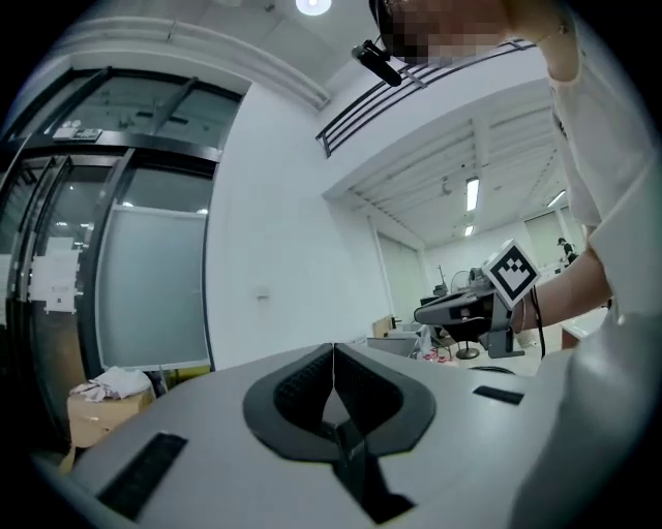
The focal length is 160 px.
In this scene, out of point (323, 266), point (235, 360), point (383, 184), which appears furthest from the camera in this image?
point (383, 184)

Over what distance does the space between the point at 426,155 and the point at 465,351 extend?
3082mm

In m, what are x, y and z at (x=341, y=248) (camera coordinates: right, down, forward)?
(0.135, -0.198, 1.845)

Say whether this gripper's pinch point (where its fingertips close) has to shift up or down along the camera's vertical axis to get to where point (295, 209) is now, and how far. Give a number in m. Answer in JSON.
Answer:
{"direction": "up", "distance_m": 0.599}

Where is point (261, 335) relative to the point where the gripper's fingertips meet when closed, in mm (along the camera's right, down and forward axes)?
(-491, 439, 870)

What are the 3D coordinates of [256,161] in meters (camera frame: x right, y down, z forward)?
(-0.690, -0.960, 1.205)

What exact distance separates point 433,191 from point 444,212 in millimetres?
1169

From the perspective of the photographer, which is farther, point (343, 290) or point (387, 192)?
point (387, 192)

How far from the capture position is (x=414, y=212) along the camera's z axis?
3.168 meters

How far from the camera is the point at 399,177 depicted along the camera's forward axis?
202.3 centimetres

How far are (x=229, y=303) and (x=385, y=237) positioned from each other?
10.463 ft

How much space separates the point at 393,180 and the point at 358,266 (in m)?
1.436

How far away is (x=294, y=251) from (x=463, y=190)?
3.316 m

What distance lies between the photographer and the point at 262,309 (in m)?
1.030

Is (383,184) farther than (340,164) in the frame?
Yes

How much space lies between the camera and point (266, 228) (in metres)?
1.184

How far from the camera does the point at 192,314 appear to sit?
948 mm

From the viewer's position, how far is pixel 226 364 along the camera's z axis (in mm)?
764

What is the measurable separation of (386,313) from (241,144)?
2806 millimetres

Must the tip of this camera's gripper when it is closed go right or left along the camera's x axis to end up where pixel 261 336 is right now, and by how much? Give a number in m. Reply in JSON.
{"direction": "left", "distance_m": 0.490}

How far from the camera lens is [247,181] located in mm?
1122

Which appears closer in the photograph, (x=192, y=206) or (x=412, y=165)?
(x=192, y=206)

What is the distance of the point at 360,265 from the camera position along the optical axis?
2.054 metres

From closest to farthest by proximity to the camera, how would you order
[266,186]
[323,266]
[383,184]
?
[266,186] < [323,266] < [383,184]

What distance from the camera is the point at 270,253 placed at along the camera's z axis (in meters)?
1.171

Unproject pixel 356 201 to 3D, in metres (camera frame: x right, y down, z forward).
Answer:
(0.413, -1.013, 2.373)

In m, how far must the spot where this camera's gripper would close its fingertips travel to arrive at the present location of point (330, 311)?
1.431
